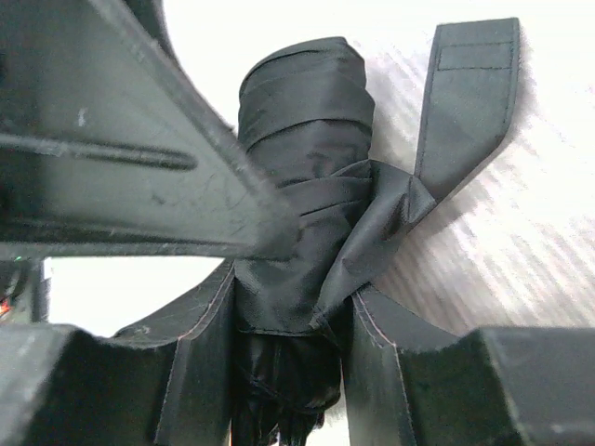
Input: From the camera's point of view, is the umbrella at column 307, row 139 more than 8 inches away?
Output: No
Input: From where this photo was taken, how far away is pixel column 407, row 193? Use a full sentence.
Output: Seen from the camera, pixel column 407, row 193 lies at a depth of 4.9 inches.
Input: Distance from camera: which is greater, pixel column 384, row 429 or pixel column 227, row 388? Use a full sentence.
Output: Between pixel column 384, row 429 and pixel column 227, row 388, the greater distance from the camera belongs to pixel column 227, row 388.
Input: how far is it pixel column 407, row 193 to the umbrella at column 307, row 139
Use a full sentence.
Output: The 3D distance between pixel column 407, row 193 and the umbrella at column 307, row 139 comes to 1.5 inches.
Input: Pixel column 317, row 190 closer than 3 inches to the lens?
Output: No
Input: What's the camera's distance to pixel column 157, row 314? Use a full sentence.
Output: The depth of pixel column 157, row 314 is 3.5 inches.
